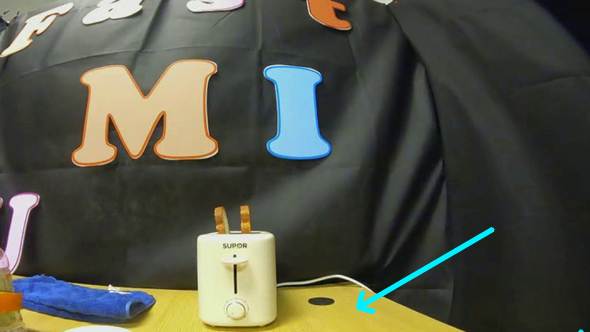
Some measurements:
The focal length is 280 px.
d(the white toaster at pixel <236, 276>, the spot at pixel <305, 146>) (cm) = 48
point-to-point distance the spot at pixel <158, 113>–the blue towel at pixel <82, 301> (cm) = 56
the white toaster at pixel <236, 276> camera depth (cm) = 37
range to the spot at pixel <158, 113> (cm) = 66
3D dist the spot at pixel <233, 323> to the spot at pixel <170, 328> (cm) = 12
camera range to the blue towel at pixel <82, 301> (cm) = 30
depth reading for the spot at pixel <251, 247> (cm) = 39
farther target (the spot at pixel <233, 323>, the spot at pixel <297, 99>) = spot at pixel <297, 99>
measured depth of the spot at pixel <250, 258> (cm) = 38
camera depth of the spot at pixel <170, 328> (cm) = 34
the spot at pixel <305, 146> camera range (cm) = 76
